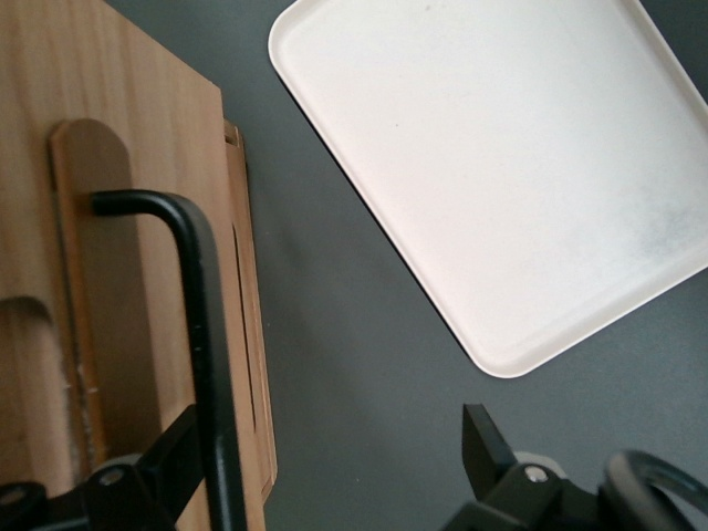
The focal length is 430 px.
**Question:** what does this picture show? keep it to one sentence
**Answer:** a wooden object with a curved black handle sits next to a white tray with rounded corners on a dark grey surface, with black gripper parts at the bottom edge.

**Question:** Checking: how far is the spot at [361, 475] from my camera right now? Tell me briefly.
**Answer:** 416 mm or so.

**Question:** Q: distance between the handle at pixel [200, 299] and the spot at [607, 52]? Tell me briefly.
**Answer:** ~385 mm

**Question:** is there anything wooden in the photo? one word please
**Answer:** yes

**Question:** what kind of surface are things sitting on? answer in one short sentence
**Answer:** they're on a plain dark grey surface.

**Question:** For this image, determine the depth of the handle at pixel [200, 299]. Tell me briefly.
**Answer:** Estimated at 124 mm.

